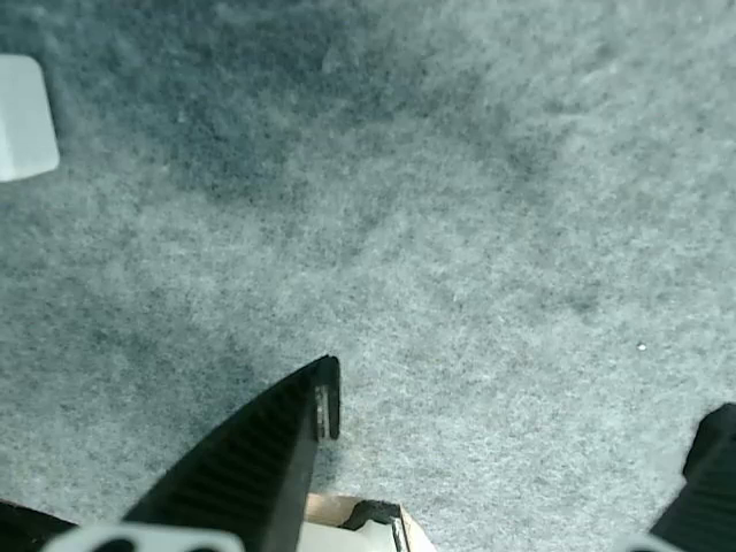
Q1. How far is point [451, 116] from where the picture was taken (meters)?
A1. 0.141 m.

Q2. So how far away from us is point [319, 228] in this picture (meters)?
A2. 0.155 m.

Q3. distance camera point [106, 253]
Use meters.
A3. 0.158 m.

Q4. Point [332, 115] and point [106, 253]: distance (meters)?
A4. 0.081 m.

